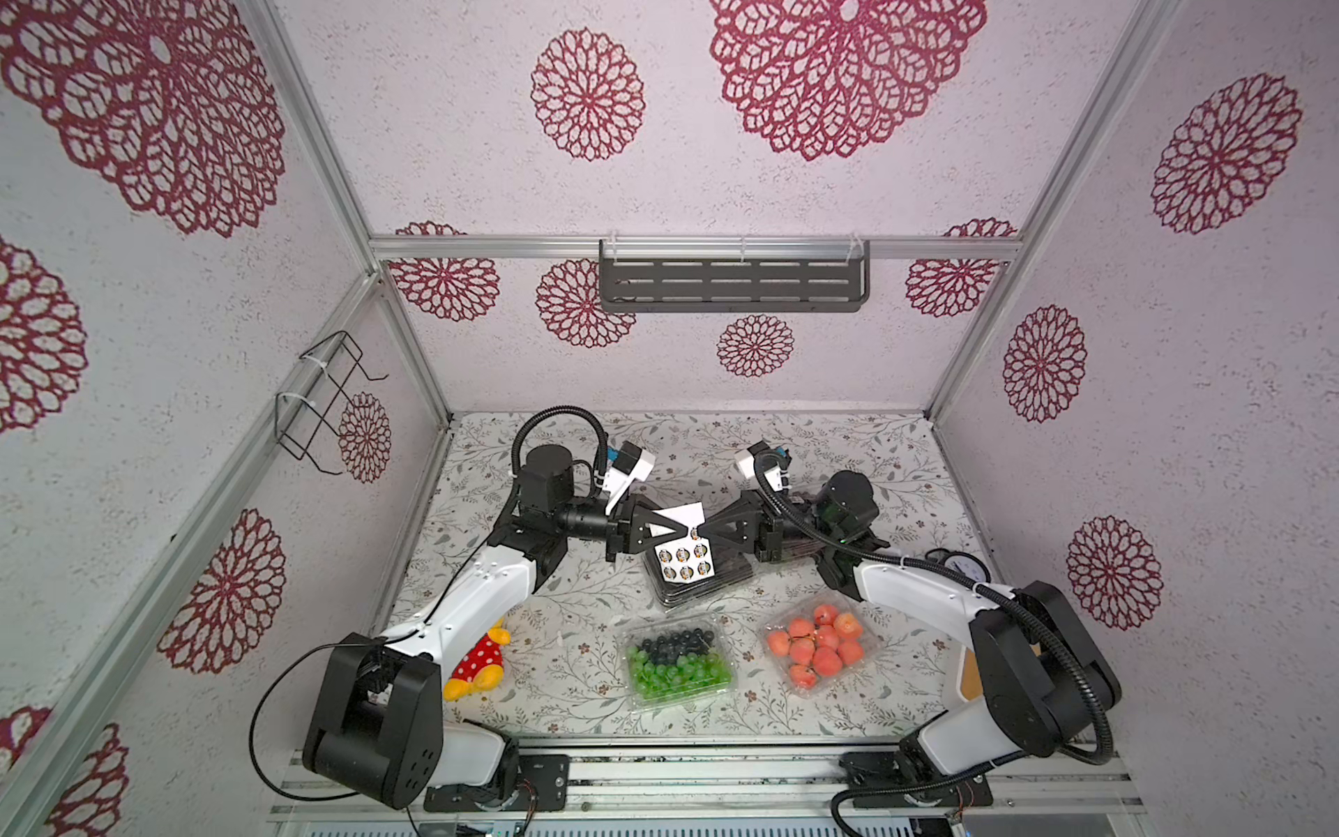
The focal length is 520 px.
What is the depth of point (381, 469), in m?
1.03
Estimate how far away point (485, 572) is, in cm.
55.8
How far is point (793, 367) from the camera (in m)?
1.19
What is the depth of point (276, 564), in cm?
75.5
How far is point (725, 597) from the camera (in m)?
0.94
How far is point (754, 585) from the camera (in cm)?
95.7
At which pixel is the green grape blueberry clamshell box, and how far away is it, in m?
(665, 663), 0.830 m
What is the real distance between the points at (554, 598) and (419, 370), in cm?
59.6
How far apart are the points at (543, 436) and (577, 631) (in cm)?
47.9
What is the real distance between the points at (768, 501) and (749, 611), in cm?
32.0
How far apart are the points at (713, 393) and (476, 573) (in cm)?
81.6
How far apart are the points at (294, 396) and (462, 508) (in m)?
0.40
